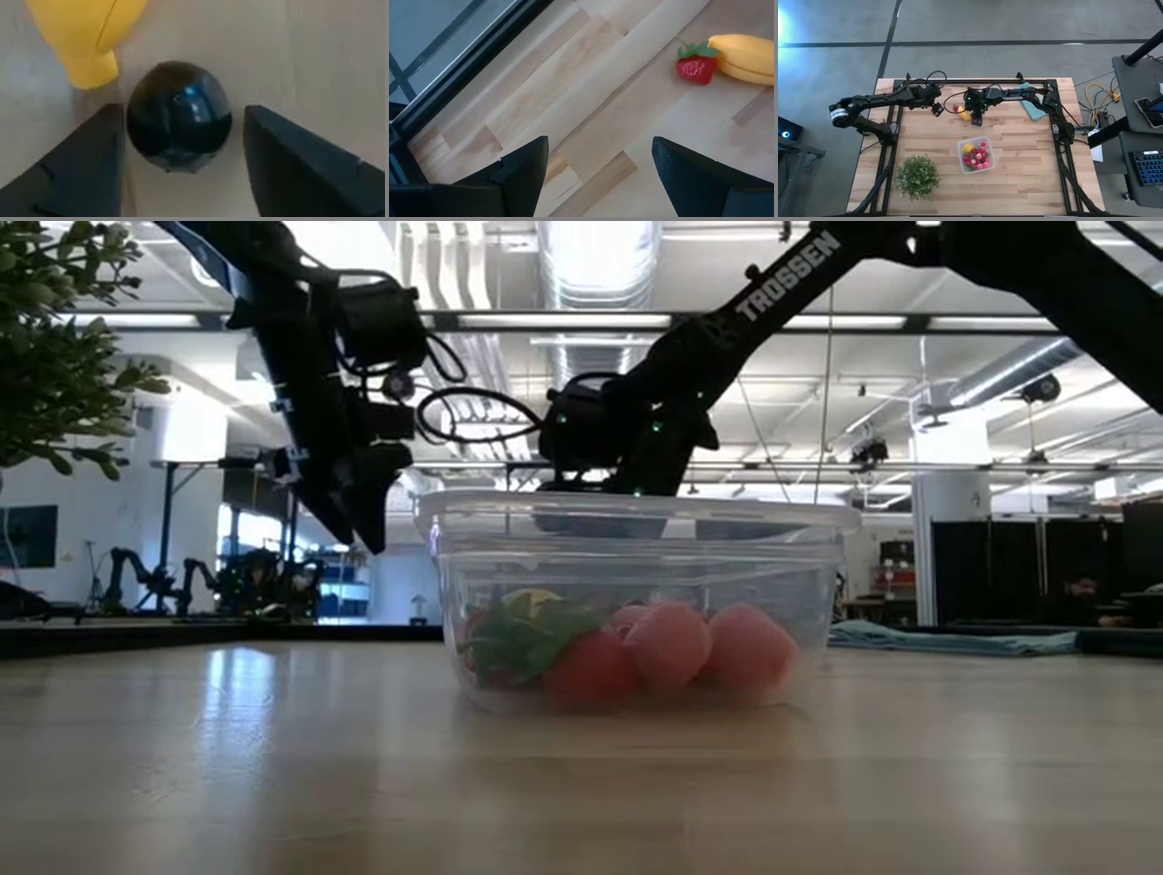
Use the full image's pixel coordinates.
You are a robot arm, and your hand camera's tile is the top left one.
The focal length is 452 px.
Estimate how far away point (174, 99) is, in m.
0.095
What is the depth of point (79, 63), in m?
0.102
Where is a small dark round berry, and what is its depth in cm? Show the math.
Pixel: (177, 117)
Opposite edges: (142, 79), (215, 153)
Apparent size = sqrt((215 - 142)^2 + (153 - 79)^2) = 104 px
Real size: about 2.3 cm
Depth = focal length * real size / apparent size = 452 * 2.3 / 104 = 10.0 cm
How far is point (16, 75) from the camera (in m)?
0.115
